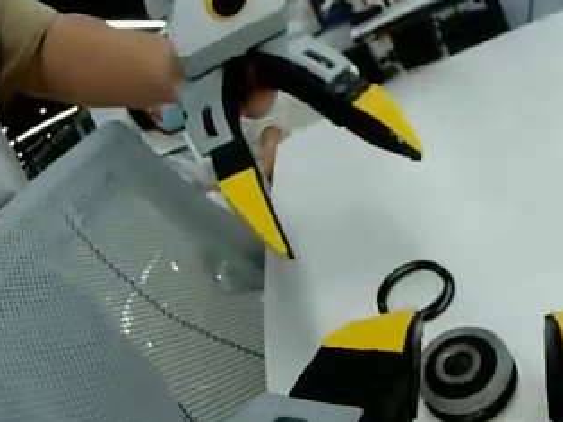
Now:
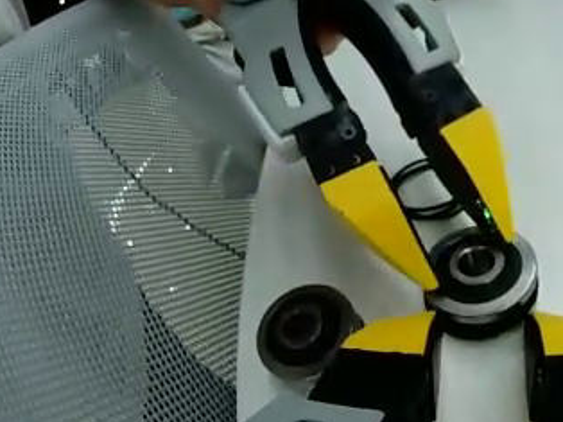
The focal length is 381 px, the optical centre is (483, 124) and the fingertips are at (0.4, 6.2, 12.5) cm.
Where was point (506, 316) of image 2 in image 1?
[489, 410]
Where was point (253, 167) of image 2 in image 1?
[252, 278]
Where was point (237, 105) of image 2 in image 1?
[226, 216]
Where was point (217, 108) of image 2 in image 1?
[209, 221]
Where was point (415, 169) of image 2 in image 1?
[404, 271]
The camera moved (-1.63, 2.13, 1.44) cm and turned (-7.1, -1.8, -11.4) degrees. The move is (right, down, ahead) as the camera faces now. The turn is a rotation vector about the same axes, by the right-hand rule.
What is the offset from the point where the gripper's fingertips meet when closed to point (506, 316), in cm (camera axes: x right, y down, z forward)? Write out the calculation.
Match in image 1: (489, 410)
Lens distortion: too large to triangulate
Depth ≈ 11.5 cm
Right of the camera ≈ 0.7 cm
Down from the camera ≈ 6.4 cm
Offset = (right, down, depth) - fingertips = (0.7, 6.4, 11.5) - (0.4, 6.2, 12.5) = (0.3, 0.2, -1.0) cm
Between the fingers? yes
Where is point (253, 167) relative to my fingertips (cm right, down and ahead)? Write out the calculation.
Match in image 1: (252, 278)
Lens distortion: too large to triangulate
Depth ≈ 25.9 cm
Right of the camera ≈ -18.1 cm
Down from the camera ≈ 3.4 cm
Offset = (right, down, depth) - fingertips = (-18.1, 3.4, 25.9) - (0.4, 6.2, 12.5) = (-18.5, -2.8, 13.4) cm
Between the fingers? no
